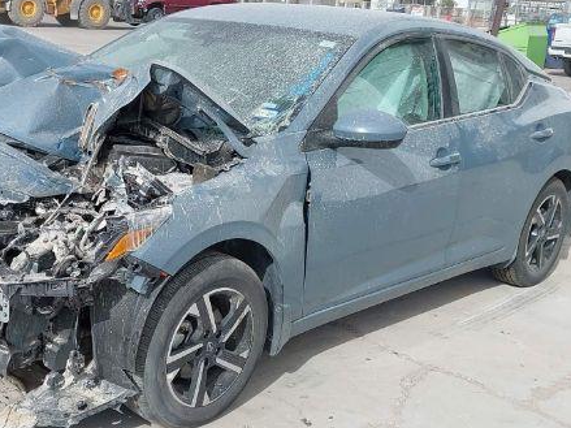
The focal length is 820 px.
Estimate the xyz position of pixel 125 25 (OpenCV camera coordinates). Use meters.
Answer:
(-6.75, -7.95, 34.60)

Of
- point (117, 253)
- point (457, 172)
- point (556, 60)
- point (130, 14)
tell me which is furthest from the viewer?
point (130, 14)

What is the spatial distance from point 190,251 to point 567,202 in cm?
368

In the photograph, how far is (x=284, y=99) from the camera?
4.05 meters

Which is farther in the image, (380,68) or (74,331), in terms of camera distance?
(380,68)

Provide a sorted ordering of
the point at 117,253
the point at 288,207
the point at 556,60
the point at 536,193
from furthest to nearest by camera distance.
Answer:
the point at 556,60 → the point at 536,193 → the point at 288,207 → the point at 117,253

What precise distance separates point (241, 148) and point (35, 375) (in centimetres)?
146

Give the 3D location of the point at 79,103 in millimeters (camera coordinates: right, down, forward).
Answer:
(-993, -537, 3931)

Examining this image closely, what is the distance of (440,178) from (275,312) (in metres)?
1.33

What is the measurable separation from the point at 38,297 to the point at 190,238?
655mm

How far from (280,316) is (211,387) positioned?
473 mm

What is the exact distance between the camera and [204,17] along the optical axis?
194 inches

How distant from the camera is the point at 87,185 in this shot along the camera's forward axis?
3467 mm

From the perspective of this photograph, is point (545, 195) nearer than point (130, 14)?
Yes

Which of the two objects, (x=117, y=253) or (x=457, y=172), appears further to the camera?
(x=457, y=172)

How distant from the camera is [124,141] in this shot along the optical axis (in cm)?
373

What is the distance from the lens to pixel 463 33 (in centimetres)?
511

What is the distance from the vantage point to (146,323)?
130 inches

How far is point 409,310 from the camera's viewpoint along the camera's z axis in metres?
5.46

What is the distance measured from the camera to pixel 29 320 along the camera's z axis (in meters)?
3.15

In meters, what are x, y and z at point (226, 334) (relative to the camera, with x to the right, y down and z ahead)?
(-0.26, 0.54, 3.67)

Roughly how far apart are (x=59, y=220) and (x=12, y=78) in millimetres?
1498

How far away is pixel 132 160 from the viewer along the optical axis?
3605mm
